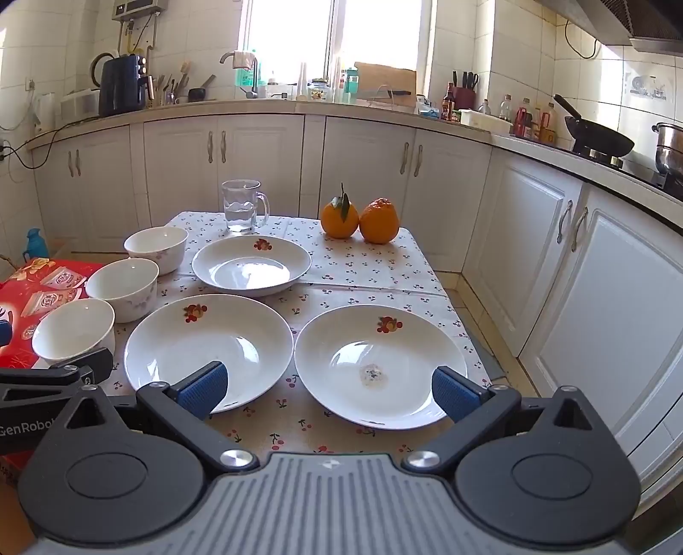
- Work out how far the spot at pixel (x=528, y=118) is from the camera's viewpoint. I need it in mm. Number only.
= 1224
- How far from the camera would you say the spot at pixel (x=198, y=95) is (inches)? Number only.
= 55.5
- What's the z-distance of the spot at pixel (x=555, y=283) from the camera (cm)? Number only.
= 83.7
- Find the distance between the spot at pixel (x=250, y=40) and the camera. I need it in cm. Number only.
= 137.0
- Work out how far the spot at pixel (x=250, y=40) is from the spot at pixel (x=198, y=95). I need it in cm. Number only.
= 45.7
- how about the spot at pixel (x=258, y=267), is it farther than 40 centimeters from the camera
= yes
